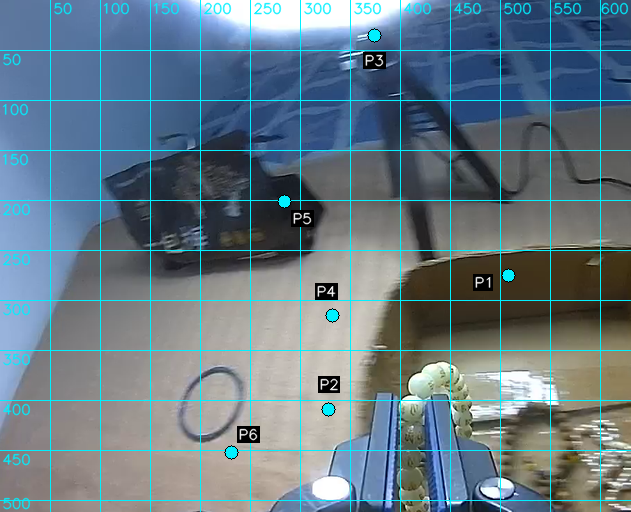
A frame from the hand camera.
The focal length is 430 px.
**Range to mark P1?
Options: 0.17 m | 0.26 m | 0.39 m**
0.26 m

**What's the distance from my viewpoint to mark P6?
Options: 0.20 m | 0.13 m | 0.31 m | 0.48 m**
0.31 m

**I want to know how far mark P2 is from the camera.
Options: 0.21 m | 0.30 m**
0.30 m

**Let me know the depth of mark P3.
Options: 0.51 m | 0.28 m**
0.28 m

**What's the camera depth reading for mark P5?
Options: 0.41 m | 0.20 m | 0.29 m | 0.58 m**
0.41 m

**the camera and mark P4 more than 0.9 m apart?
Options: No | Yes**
No

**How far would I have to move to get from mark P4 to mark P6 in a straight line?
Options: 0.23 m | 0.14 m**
0.14 m

